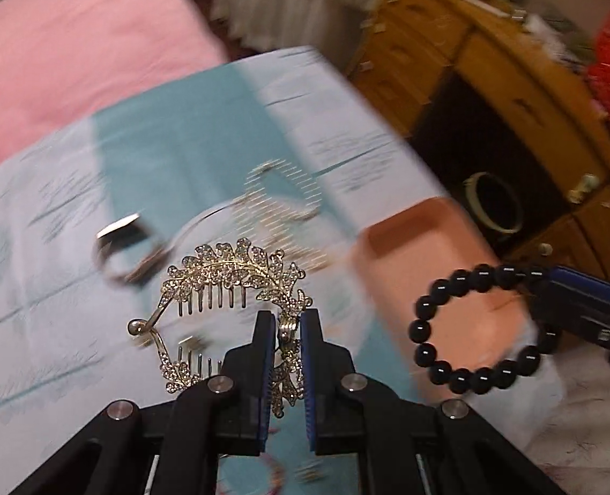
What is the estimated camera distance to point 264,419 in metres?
0.074

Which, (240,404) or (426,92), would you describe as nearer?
(240,404)

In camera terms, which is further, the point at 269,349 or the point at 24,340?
the point at 24,340

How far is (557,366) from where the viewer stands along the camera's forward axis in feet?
1.043

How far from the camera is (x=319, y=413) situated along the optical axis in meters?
0.073

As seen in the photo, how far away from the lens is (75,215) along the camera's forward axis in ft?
0.989

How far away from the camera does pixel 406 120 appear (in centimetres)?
101.8

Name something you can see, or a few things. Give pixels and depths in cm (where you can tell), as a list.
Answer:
- red bead bracelet (252, 487)
- empty pink tray (410, 235): 35.3 cm
- wooden dresser (501, 69): 61.9 cm
- silver bangle (129, 252)
- blue patterned tablecloth (30, 235): 28.0 cm
- gold rhinestone hair comb (223, 270): 13.7 cm

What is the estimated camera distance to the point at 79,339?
9.94 inches

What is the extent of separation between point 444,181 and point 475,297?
111.1cm

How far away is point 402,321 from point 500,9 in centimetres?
105.8

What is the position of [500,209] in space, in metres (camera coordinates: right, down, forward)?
(0.723, -0.131, 1.060)

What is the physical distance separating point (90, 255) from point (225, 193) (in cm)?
16.0

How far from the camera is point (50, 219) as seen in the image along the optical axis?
0.961 ft

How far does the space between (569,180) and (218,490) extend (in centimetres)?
86.6

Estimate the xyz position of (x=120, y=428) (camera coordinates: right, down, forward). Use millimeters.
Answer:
(-43, 44, 61)

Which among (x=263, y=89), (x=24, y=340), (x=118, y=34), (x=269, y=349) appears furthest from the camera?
(x=118, y=34)

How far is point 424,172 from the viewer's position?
40.3 centimetres
